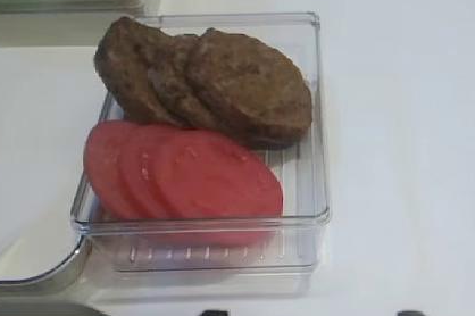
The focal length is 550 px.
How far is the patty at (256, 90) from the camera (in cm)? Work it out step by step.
Actual span ≈ 8.8 cm
Endpoints: (196, 44), (306, 129)
Span in pixels = sqrt((306 - 196)^2 + (129 - 44)^2) = 139 px
Depth = focal length * actual span / span in pixels = 550 * 8.8 / 139 = 34.8 cm
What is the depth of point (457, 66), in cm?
44.2
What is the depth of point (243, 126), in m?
0.347
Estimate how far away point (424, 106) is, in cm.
41.4
